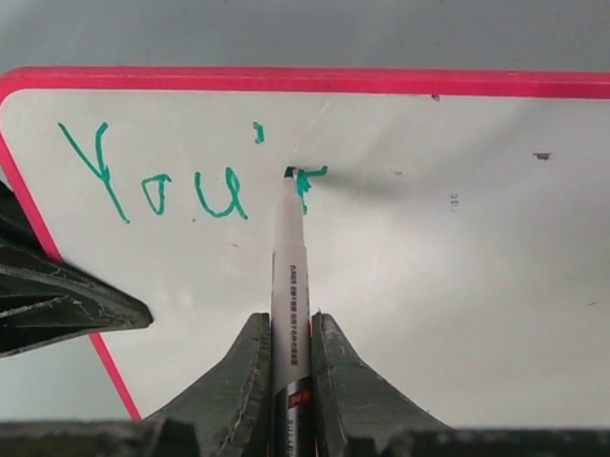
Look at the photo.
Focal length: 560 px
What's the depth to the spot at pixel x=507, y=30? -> It's about 39.9cm away.
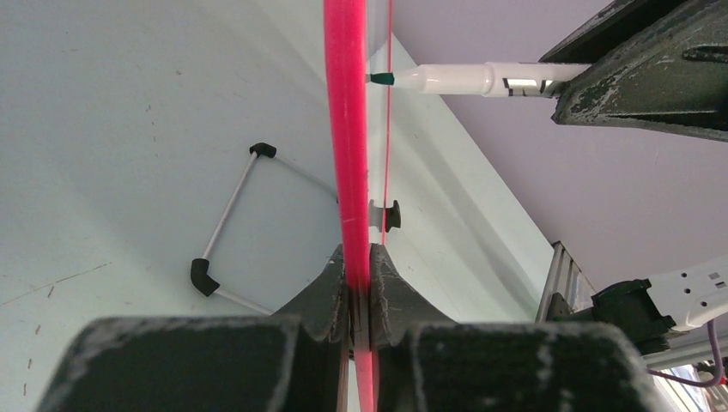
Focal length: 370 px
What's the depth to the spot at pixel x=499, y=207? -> It's about 67.8cm away.
